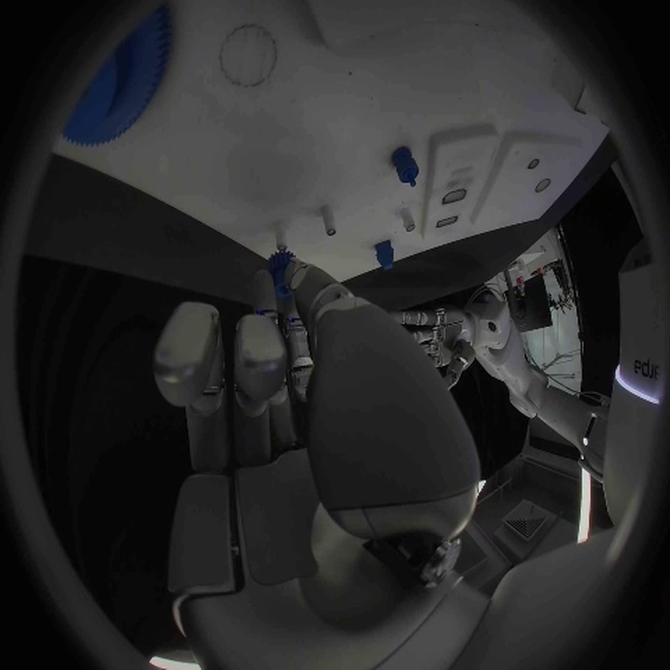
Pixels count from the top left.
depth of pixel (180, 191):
7.9 centimeters
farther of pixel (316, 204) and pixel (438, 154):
pixel (316, 204)
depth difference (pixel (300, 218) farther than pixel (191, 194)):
5.5 centimeters
